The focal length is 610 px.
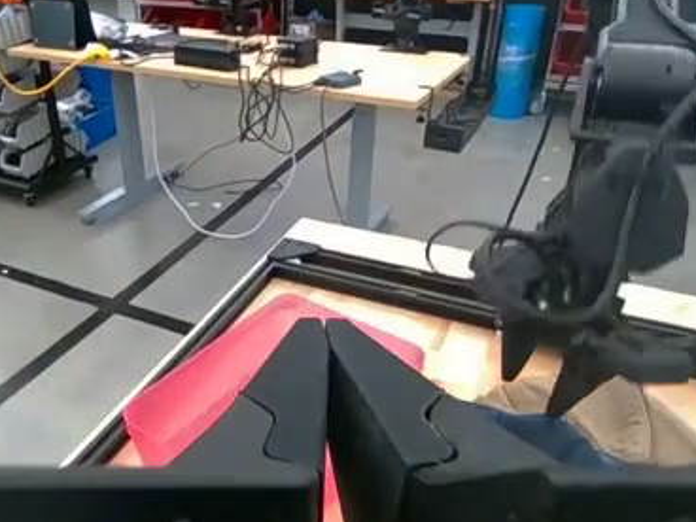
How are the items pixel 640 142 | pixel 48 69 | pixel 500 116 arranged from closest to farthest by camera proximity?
pixel 640 142
pixel 48 69
pixel 500 116

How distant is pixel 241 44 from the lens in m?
2.444

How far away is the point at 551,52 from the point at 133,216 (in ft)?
10.639

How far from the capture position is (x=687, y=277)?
283.5 centimetres

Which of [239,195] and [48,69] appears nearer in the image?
[48,69]

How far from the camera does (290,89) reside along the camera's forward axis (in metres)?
2.120

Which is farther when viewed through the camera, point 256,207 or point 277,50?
point 256,207

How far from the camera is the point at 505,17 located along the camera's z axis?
173.99 inches

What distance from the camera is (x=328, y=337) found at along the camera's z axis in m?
0.096

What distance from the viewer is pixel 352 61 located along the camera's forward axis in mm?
2447

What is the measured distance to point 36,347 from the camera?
2.072 m

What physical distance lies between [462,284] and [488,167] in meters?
2.991

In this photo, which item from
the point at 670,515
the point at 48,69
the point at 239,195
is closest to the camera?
the point at 670,515

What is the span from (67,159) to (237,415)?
360.1 cm

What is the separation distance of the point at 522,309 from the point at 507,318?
0.083 m

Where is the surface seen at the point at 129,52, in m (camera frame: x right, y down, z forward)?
(-0.925, -0.885, 2.469)

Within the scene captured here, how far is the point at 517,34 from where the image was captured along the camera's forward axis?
439.5 centimetres

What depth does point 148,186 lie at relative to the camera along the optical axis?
126.07 inches

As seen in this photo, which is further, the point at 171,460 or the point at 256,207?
the point at 256,207

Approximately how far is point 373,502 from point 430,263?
832 millimetres

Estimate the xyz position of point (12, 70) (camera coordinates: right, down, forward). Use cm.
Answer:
(-159.1, -90.2, 269.3)

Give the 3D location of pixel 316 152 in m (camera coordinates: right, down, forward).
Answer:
(-0.201, -0.662, 3.718)

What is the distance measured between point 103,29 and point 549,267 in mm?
2756
